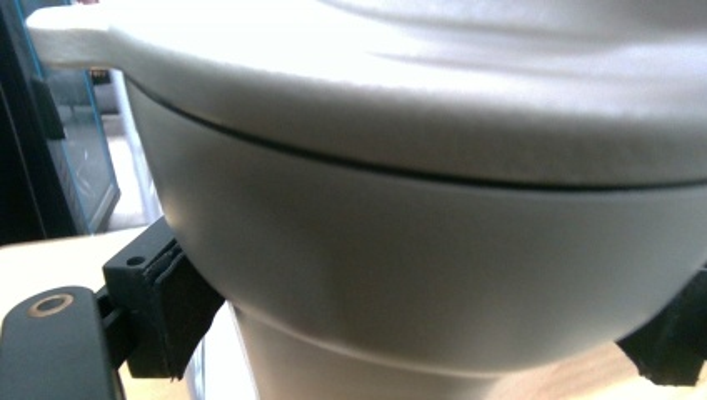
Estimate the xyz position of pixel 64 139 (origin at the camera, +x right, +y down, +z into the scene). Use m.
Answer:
(-0.943, -0.200, 1.169)

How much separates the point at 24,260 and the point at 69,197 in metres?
1.030

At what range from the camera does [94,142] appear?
1555 mm

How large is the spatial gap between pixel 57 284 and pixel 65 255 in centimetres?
4.9

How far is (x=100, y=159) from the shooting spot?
1636mm

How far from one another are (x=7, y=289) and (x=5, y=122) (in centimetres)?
96.5

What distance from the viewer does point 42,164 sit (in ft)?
3.576

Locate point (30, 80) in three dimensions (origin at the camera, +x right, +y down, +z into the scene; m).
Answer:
(-0.940, -0.348, 1.047)

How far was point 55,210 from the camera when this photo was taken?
115.0cm

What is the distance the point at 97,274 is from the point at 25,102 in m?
1.023

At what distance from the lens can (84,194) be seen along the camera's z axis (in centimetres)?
136.8

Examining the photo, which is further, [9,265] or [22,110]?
[22,110]

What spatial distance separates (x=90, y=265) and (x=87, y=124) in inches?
57.76

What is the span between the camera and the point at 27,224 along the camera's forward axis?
1106 mm

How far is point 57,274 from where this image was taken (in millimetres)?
351

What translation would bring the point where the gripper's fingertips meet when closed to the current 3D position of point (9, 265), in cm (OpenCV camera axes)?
(-35.4, 6.3, 24.8)

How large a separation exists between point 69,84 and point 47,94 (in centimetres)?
28.6

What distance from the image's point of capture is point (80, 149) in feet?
4.535

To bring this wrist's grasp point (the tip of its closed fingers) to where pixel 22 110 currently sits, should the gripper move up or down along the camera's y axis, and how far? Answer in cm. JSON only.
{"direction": "up", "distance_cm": 25.8}

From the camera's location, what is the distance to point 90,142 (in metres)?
1.523

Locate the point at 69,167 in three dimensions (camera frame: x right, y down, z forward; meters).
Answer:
(-0.986, -0.114, 1.243)
